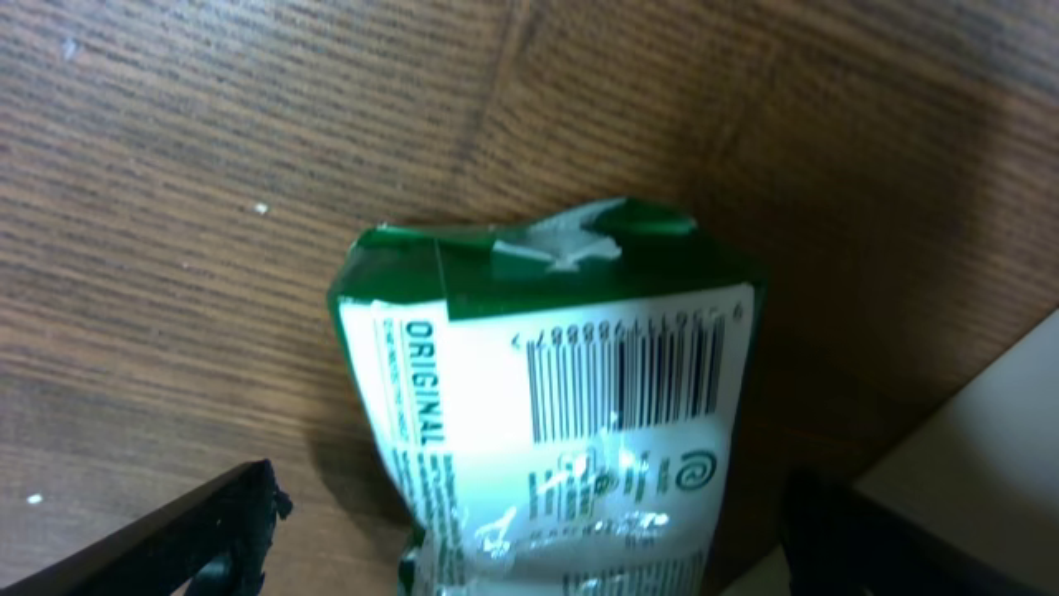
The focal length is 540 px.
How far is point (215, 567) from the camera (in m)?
0.083
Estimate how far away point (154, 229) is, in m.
0.087
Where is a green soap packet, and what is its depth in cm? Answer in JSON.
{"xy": [546, 336], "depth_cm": 6.4}
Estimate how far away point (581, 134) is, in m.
0.084
